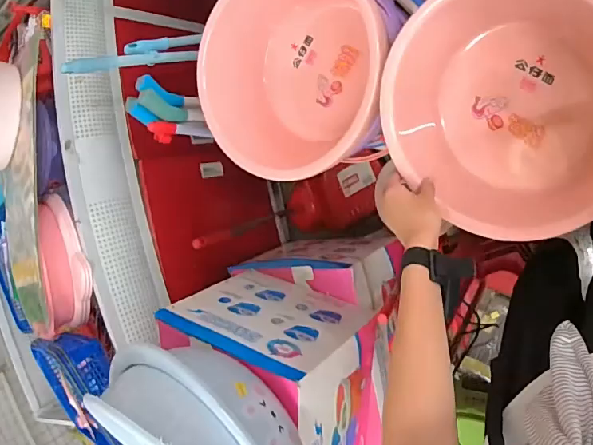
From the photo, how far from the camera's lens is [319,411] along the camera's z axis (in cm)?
76.0

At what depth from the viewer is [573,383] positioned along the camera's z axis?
0.34 metres

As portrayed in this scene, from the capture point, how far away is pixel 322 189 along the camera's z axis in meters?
1.50

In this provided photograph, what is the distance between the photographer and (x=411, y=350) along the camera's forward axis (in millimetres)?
420

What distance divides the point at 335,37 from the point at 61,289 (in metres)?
0.71

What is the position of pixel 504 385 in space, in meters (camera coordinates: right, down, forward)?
(0.226, 0.186, 0.493)

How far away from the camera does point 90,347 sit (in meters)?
0.88

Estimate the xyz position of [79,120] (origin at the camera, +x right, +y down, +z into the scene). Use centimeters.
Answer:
(-49.5, -21.5, 99.0)

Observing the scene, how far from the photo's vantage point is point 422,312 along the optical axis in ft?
1.48

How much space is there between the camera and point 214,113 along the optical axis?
815 mm

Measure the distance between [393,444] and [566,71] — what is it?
1.829 ft

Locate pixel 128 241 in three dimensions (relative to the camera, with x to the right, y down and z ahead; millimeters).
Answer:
(-380, 38, 1048)

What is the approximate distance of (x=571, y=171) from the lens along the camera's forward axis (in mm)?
616

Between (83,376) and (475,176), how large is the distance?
78.6cm

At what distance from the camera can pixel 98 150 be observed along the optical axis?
102.2 centimetres
